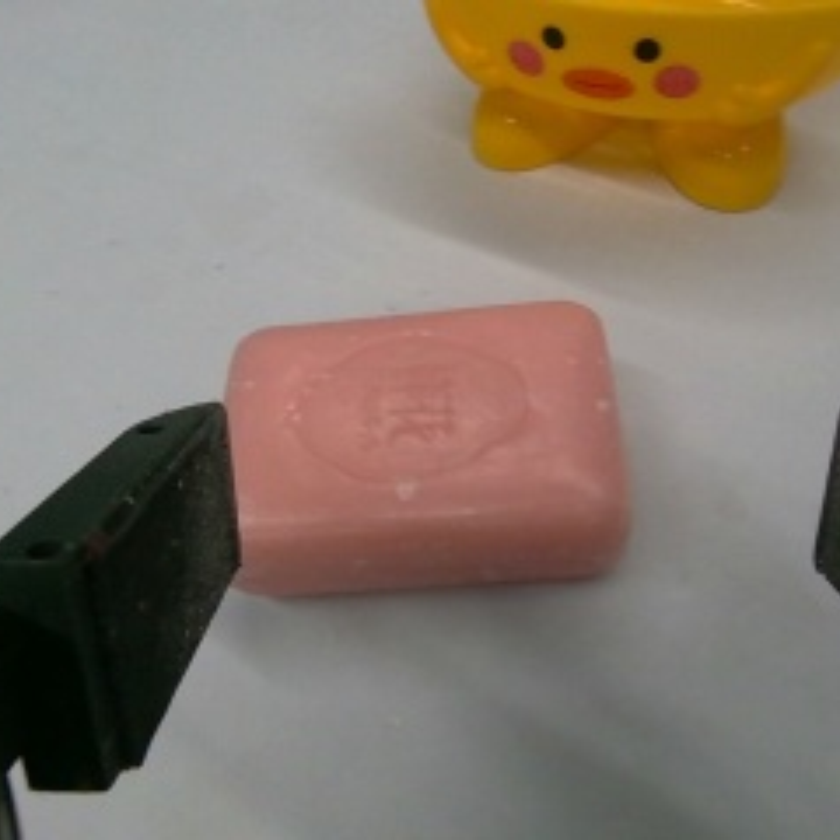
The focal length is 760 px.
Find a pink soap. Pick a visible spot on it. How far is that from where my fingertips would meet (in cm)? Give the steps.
Where the fingertips would meet: at (523, 478), depth ≈ 11.2 cm
Pink soap: at (432, 449), depth ≈ 13.5 cm
Forward = object depth - fingertip depth = 13.5 - 11.2 = 2.3 cm
Right of the fingertips ≈ -1.4 cm
Down from the fingertips ≈ -0.3 cm
Total distance = √(forward² + right² + down²) = √(2.3² + (-1.4)² + (-0.3)²) = 2.7 cm
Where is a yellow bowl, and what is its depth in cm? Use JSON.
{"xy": [652, 82], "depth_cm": 16.8}
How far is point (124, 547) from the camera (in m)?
0.07
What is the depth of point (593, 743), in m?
0.13
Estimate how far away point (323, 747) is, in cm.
13.5
